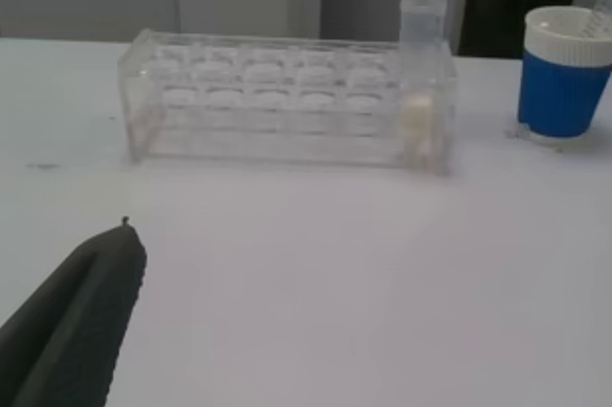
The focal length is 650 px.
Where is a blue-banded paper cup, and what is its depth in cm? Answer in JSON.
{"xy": [575, 44], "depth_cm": 46.6}
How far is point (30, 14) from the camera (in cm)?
136.5
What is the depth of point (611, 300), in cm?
37.8
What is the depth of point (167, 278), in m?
0.381
